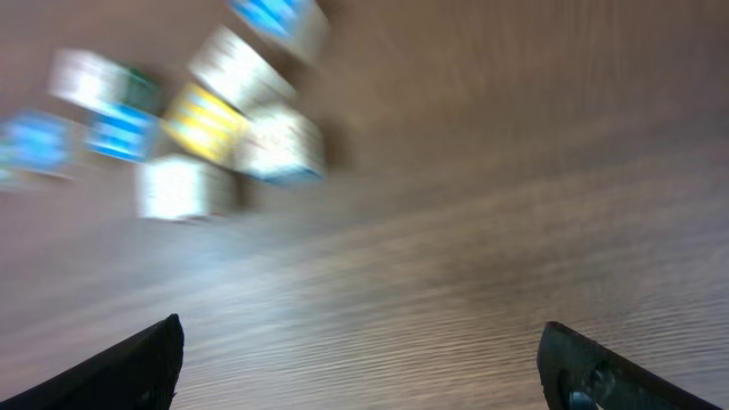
> How far do I need to slide sideways to line up with the cube at (186, 187)? [mm] Reply in plain English.
Best guess: 96 millimeters to the left.
> how far is the cube at (186, 187) in front of gripper along the direction its pointing
[mm] Reply in plain English.
It's 114 millimeters.
